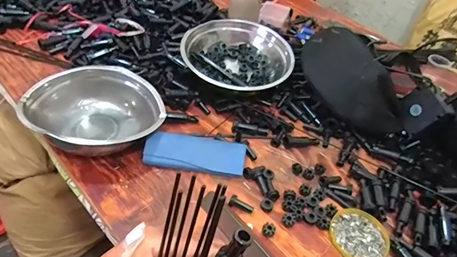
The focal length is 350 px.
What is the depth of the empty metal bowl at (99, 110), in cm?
58.7
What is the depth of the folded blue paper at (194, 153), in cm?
56.8
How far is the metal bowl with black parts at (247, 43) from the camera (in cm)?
70.6
